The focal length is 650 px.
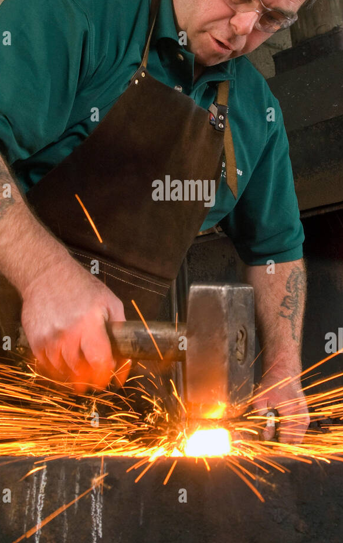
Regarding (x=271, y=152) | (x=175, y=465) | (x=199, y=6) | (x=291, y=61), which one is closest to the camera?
(x=175, y=465)

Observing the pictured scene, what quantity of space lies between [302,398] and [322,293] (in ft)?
3.15

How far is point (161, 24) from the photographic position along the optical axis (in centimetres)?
136

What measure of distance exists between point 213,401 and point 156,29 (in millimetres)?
871

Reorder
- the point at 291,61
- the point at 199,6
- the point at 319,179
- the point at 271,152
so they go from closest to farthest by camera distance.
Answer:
the point at 199,6 < the point at 271,152 < the point at 319,179 < the point at 291,61

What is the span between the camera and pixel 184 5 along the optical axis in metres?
1.38

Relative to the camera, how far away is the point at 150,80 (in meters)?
1.35

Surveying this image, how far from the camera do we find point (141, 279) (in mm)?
1447

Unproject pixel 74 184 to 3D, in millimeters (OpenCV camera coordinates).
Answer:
(-194, -173, 1297)

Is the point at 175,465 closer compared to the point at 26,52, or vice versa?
the point at 175,465

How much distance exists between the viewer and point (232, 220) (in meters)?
1.72

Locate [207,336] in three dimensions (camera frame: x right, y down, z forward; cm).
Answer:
(4, 8, 83)

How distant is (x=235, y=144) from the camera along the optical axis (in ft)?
5.12

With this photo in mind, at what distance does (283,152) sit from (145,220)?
489 millimetres

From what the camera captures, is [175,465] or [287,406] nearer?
[175,465]

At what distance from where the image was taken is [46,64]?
113cm

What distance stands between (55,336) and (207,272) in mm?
1759

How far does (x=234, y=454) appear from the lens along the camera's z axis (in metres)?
0.79

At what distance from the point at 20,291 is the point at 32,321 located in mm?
72

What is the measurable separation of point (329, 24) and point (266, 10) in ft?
4.34

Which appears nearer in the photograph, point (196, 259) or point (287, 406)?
point (287, 406)

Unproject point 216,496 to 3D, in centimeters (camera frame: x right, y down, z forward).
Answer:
(5, 24, 71)

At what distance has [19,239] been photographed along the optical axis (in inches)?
38.3
